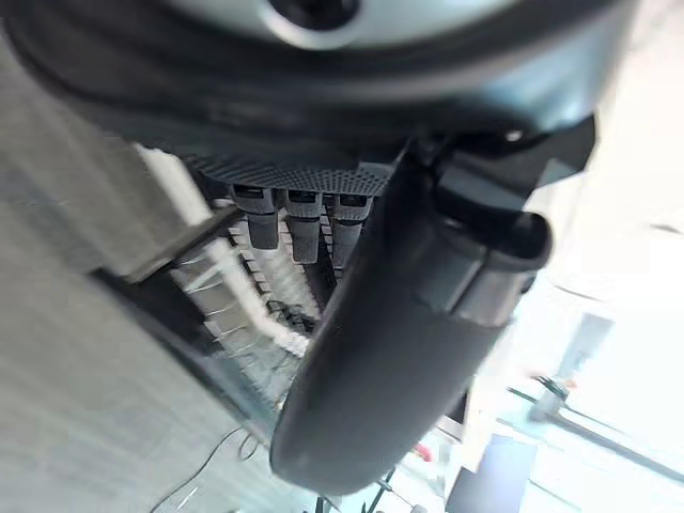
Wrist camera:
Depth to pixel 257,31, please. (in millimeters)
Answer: 41 millimeters
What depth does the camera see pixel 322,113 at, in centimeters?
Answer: 4.8 centimeters
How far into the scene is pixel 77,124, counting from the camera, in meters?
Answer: 0.612 meters
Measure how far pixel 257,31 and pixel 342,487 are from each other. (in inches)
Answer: 3.5 inches
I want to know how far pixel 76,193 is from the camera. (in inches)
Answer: 25.1 inches
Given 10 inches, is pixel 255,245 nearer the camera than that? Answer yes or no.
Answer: yes
